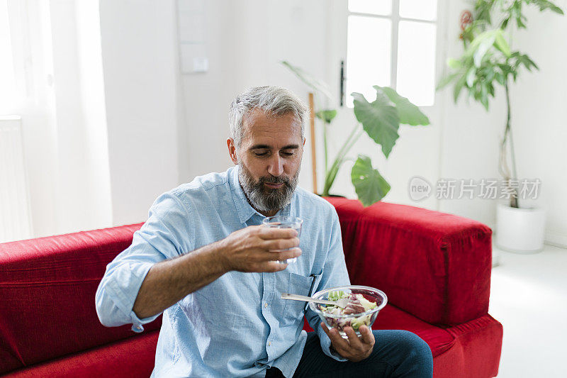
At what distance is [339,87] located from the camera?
3133mm

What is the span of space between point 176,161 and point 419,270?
1501mm

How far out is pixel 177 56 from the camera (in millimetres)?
2703

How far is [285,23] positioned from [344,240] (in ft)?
4.64

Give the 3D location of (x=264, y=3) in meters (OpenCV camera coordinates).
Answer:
(-0.10, -1.00, 2.65)

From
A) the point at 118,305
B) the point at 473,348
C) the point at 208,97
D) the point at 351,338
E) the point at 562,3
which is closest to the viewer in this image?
the point at 118,305

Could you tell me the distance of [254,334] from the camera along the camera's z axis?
3.85ft

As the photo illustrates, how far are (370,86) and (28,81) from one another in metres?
2.07

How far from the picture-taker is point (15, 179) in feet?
7.80

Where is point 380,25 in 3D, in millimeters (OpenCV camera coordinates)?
(645, -1087, 3275)

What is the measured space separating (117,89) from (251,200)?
4.89ft

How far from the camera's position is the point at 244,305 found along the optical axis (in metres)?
1.16

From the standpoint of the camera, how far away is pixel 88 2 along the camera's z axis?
2371 mm

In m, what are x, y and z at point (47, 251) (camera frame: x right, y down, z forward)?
(-0.67, 0.18, 1.40)

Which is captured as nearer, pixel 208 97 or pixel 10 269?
pixel 10 269

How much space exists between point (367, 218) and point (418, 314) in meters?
0.38

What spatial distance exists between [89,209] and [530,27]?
344cm

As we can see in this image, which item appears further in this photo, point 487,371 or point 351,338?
point 487,371

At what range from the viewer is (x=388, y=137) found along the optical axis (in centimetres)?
211

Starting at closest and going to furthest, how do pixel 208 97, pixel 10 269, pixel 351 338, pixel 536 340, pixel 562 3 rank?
1. pixel 351 338
2. pixel 10 269
3. pixel 536 340
4. pixel 208 97
5. pixel 562 3

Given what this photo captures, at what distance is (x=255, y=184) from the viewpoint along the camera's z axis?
1.16 metres

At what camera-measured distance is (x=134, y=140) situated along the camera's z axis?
2480mm

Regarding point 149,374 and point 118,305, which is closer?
point 118,305
